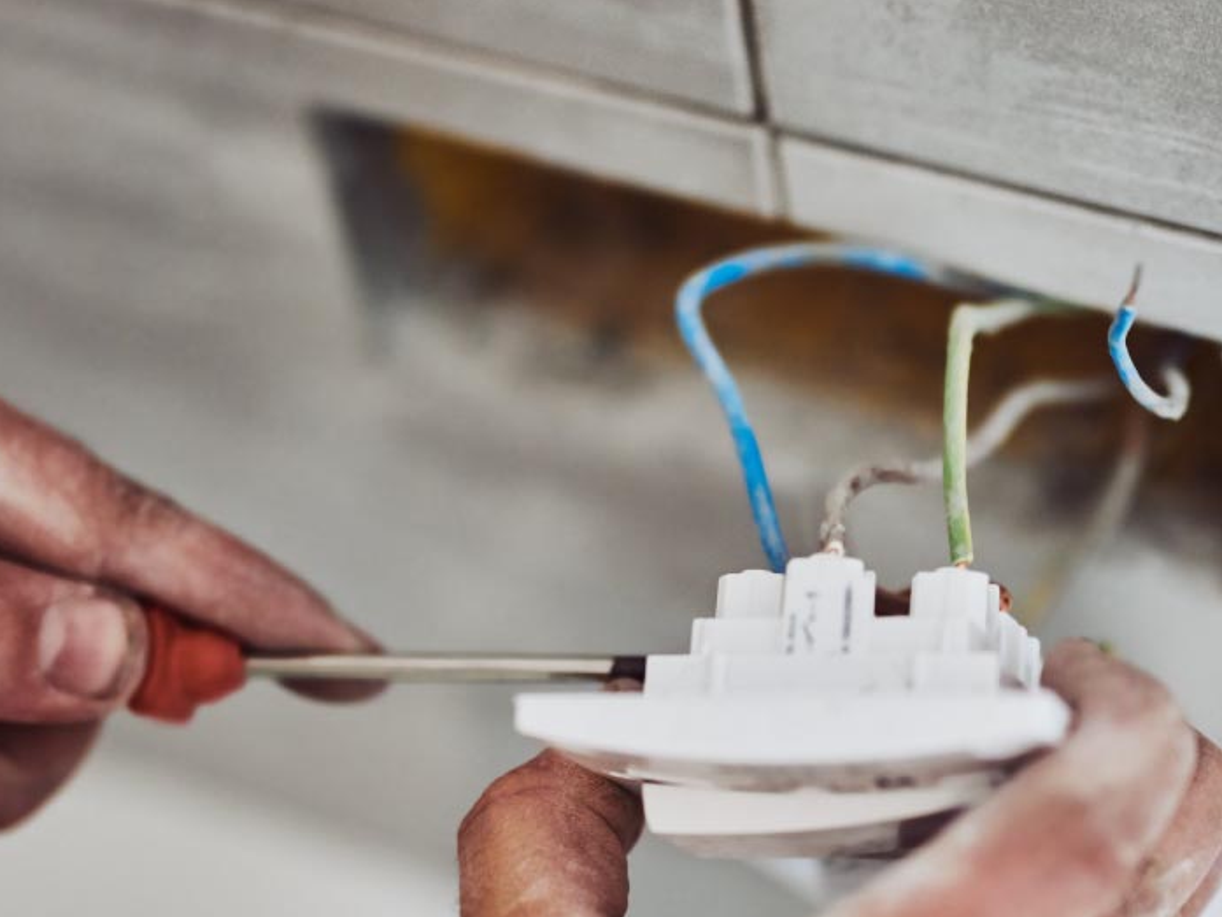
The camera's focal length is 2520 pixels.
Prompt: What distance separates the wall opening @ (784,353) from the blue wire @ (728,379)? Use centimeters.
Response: Around 8.4 cm.

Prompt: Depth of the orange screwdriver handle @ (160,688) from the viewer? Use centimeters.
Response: Around 45.7 cm.

